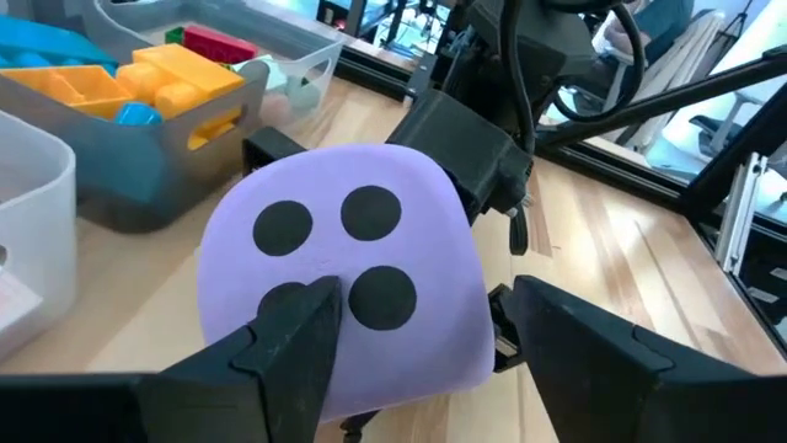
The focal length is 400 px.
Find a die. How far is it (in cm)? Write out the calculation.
Position in the image: (357, 271)
Endpoints: (307, 152), (369, 411)
Apparent size = √((369 − 307)² + (411 − 152)²) = 266 px
Physical size ≈ 7.4 cm
Distance = focal length × physical size / apparent size = 400 × 7.4 / 266 = 11.1 cm
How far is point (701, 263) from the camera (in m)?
0.435
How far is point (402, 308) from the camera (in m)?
0.107
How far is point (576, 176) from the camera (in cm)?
50.2
